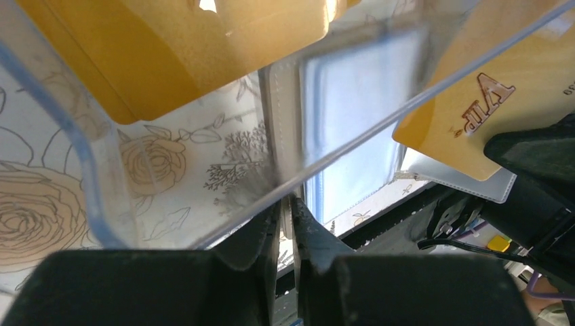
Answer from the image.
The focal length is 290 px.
The spot at pixel (413, 58) vs the spot at pixel (47, 191), which is nearer the lens? Answer in a sentence. The closer one is the spot at pixel (47, 191).
The spot at pixel (316, 113) vs the spot at pixel (101, 147), which is nearer the lens? Answer in a sentence. The closer one is the spot at pixel (101, 147).
Need depth of the spot at pixel (88, 208) from the camera. Tell me briefly. Depth: 10.1 cm.
Can you tell how far the spot at pixel (247, 102) is from the camera? Answer in a sentence. That's 11.1 cm.
What's the distance from my viewpoint to the spot at pixel (297, 46)? Answer in a sentence. It's about 10.5 cm away.
